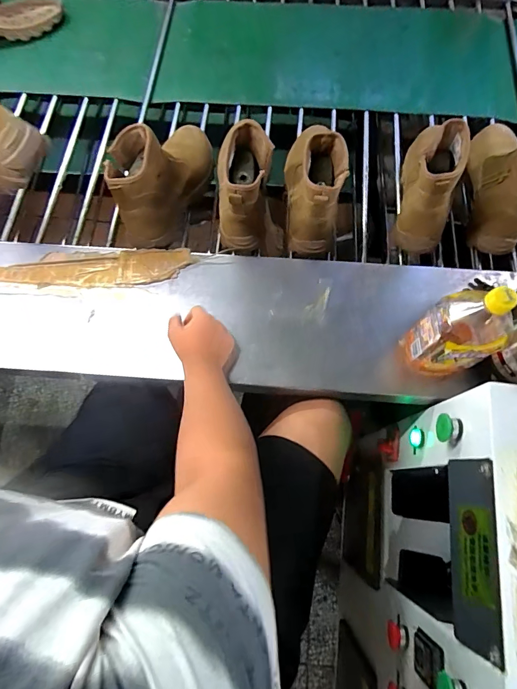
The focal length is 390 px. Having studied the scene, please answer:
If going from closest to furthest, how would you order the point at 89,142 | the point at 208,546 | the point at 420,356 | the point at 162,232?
the point at 208,546 < the point at 420,356 < the point at 162,232 < the point at 89,142

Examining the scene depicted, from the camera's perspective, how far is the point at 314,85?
3.371 ft

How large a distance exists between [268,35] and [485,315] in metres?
0.959

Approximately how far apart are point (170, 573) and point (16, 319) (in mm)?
627

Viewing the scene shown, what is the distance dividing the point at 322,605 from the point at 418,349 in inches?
40.22

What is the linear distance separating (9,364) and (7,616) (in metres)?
0.586

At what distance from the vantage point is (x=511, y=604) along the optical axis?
1.353 ft

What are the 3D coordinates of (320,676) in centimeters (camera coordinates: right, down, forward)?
(18.3, 98.3, 115.4)

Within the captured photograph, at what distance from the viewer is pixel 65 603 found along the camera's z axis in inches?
7.42

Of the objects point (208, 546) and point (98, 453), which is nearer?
point (208, 546)

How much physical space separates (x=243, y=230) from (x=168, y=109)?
102.8 centimetres

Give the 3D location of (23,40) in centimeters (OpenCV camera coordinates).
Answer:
(-62.8, -81.3, 104.2)

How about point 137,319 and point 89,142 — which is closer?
point 137,319

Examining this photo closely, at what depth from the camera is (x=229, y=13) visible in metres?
1.079

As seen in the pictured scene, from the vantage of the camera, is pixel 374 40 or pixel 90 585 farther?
pixel 374 40

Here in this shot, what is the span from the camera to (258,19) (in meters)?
1.059

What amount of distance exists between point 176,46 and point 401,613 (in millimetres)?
1381

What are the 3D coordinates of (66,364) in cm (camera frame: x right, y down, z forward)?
(-32.3, 3.4, 65.8)

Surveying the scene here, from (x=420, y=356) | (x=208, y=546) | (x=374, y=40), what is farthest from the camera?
(x=374, y=40)

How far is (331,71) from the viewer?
40.45 inches

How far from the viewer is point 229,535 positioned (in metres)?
0.279

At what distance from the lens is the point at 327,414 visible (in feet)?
2.074

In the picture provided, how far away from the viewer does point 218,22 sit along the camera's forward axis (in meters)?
1.064
